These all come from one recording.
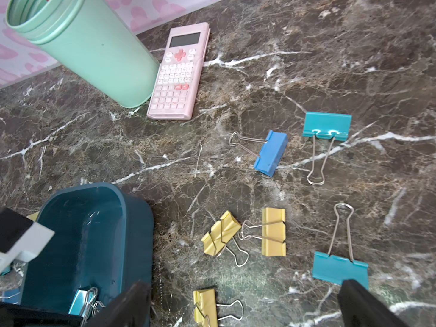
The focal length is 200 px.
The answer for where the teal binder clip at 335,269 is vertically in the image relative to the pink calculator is down.
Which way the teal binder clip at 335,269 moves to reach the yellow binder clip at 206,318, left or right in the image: left.
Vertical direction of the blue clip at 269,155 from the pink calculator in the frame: down
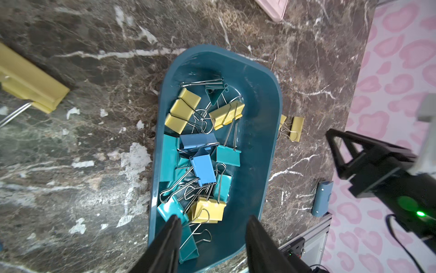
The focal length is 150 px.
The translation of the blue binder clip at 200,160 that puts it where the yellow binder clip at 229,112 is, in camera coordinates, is 40 mm right, 63 mm up and 13 mm forward.
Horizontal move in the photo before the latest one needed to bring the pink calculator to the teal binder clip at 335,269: right.
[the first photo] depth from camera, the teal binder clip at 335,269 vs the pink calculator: closer
